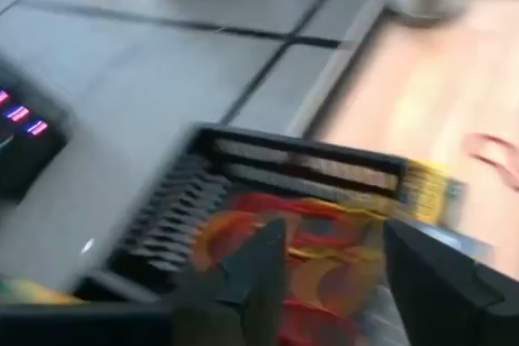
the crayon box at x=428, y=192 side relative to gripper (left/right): Right.
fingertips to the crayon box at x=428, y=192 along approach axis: 22.3 cm.
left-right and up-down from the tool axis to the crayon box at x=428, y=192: Right 10.8 cm and down 7.8 cm.
